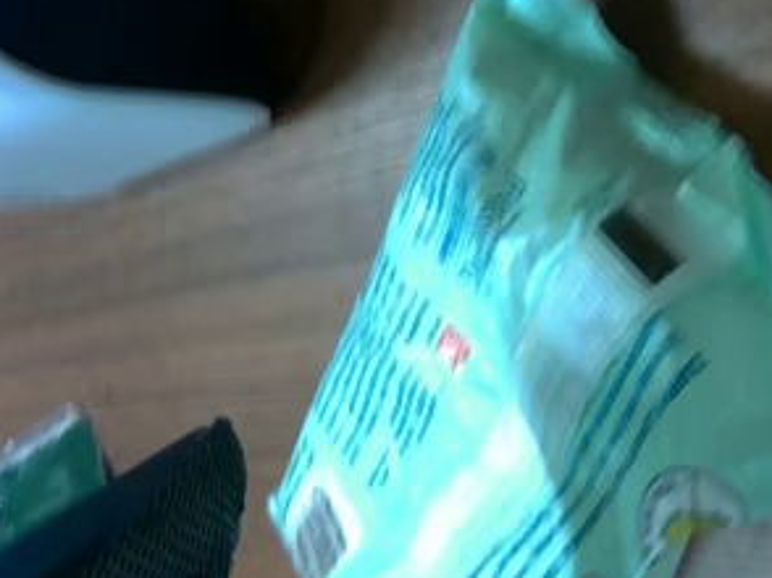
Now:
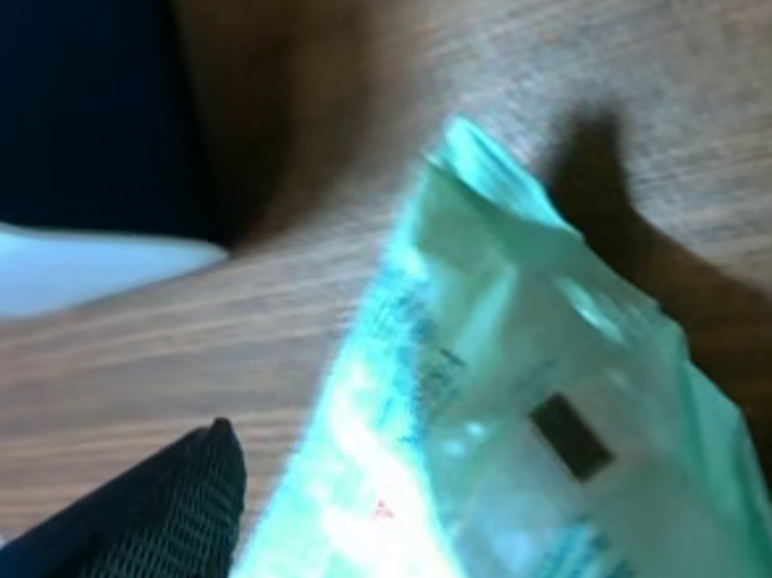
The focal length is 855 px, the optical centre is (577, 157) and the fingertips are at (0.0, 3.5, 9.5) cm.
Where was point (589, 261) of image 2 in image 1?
[647, 84]
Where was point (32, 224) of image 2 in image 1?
[80, 80]
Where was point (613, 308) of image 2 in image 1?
[673, 128]
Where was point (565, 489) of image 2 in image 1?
[636, 292]
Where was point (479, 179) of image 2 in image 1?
[533, 6]
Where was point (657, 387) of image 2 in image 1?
[722, 199]
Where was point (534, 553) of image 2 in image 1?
[606, 354]
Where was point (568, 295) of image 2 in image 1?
[627, 118]
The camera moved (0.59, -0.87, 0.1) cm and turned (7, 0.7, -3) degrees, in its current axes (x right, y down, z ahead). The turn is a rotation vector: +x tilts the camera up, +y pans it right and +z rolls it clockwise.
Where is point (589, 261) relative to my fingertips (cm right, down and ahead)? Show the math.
Match in image 1: (647, 84)
Lens distortion: small
Corrected for the turn = (647, 84) rotated by (-7, -0.7, 3) degrees = (637, 192)
Disparity in y = 192 − 261 = -69 px
Pixels from centre = 192 − 157 = 35 px
Depth = (focal length × move down − pixels from centre × move ahead) / disparity = (855 × (-0.87) − 35 × 0.1) / (-69) = (-743.85 − 3.5) / (-69) = -747.35 / (-69) = 10.8 cm
Right of the camera = (x − centre x) × depth / focal length = (589 − 577) × 10.8 / 855 = 0.2 cm
Down from the camera = (y − centre y) × depth / focal length = (261 − 157) × 10.8 / 855 = 1.3 cm
From the fingertips = (right, down, depth) − fingertips = (0.2, 1.3, 10.8) − (0.0, 3.5, 9.5) = (0.2, -2.2, 1.3) cm
Would closing now pinch that exact spot? no
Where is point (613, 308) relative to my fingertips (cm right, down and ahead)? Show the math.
Match in image 1: (673, 128)
Lens distortion: small
Corrected for the turn = (673, 128) rotated by (-7, -0.7, 3) degrees = (661, 237)
Disparity in y = 237 − 308 = -71 px
Pixels from centre = 237 − 157 = 80 px
Depth = (focal length × move down − pixels from centre × move ahead) / disparity = (855 × (-0.87) − 80 × 0.1) / (-71) = (-743.85 − 8) / (-71) = -751.85 / (-71) = 10.6 cm
Right of the camera = (x − centre x) × depth / focal length = (613 − 577) × 10.6 / 855 = 0.4 cm
Down from the camera = (y − centre y) × depth / focal length = (308 − 157) × 10.6 / 855 = 1.9 cm
From the fingertips = (right, down, depth) − fingertips = (0.4, 1.9, 10.6) − (0.0, 3.5, 9.5) = (0.4, -1.6, 1.1) cm
Would closing now pinch that exact spot? no
